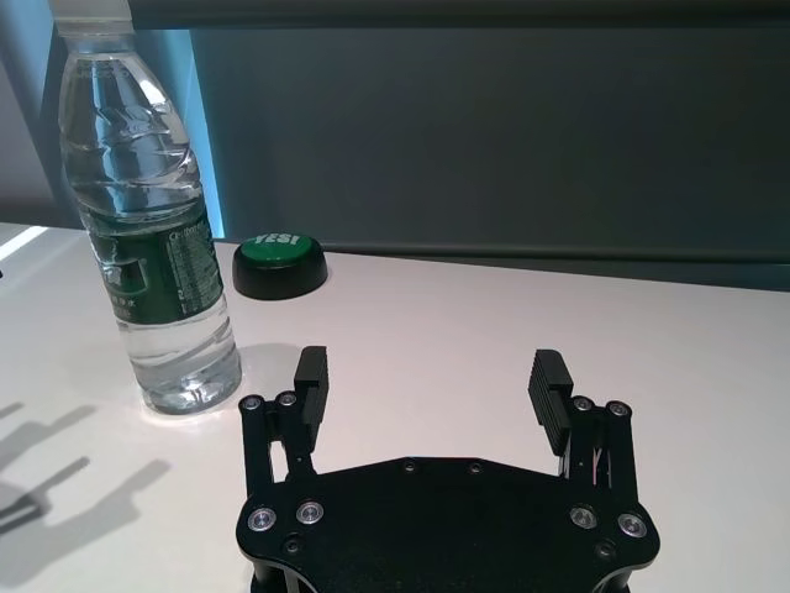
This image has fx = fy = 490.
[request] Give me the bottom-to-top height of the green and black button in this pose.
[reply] 0.04 metres
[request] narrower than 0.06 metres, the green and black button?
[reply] no
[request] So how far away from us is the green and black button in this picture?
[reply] 0.41 metres
